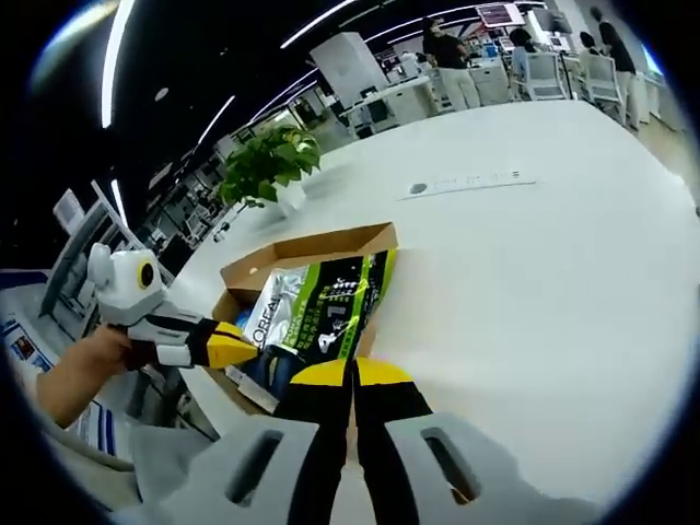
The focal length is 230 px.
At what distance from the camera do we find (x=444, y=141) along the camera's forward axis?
0.571 meters

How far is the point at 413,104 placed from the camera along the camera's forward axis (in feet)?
7.802

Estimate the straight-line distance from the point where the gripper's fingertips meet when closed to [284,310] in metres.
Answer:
0.093

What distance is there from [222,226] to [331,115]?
4942mm

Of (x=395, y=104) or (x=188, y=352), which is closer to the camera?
(x=188, y=352)

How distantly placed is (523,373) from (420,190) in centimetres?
39.4

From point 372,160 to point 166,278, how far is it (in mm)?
2071

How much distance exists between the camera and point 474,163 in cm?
42.7

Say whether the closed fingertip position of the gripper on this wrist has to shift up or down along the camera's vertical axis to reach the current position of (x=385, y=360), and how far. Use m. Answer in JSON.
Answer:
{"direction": "down", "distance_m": 0.065}

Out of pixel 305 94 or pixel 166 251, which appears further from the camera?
pixel 305 94

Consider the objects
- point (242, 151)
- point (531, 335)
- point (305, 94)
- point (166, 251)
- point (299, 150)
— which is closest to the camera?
point (531, 335)

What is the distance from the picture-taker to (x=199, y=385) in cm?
38.3

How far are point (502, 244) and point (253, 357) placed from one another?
32.9 centimetres

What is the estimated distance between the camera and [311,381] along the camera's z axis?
0.269 feet

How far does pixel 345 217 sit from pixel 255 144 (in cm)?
35.0

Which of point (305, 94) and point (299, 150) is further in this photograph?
point (305, 94)

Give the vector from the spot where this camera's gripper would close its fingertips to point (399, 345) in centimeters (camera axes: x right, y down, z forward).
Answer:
(4.6, 4.8, 12.9)

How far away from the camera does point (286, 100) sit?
16.519 ft

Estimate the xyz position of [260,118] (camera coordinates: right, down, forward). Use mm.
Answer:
(-2590, -4010, 5355)

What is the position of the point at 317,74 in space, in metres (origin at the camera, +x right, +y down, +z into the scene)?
(-0.858, -4.704, 4.473)

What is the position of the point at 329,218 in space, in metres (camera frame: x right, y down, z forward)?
(-0.055, -0.102, 0.579)

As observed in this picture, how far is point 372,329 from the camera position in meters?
0.284

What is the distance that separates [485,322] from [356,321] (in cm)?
16.8

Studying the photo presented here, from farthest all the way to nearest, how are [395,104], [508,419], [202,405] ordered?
[395,104] > [202,405] > [508,419]

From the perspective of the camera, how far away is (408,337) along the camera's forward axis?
0.846 feet

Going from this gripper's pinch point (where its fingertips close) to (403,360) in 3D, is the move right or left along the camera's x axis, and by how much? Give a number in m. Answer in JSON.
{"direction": "right", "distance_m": 0.048}

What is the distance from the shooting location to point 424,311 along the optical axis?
271 millimetres
